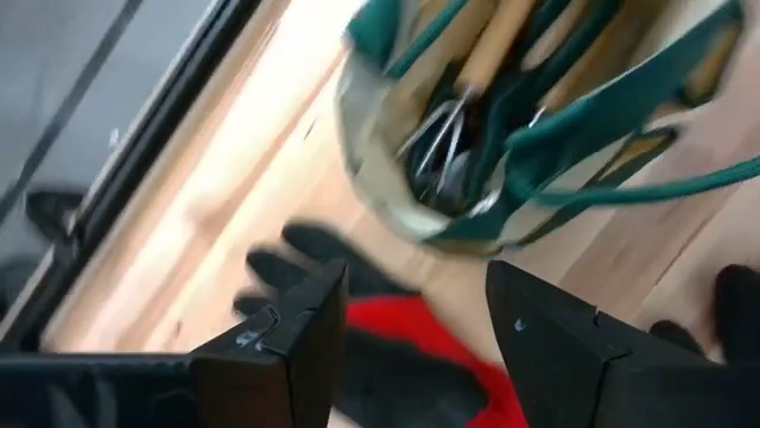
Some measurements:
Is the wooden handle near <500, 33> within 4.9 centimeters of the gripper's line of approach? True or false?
false

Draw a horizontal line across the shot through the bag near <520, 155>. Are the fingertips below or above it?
below

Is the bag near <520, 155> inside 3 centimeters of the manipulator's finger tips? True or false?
false

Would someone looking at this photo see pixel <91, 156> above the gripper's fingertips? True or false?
true

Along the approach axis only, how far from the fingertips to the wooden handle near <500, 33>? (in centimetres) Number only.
7.0

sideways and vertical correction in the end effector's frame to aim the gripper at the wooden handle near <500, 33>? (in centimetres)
3.6 right and 7.2 up

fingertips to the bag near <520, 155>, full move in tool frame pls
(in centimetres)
4.0 right, 2.9 up and 4.2 forward

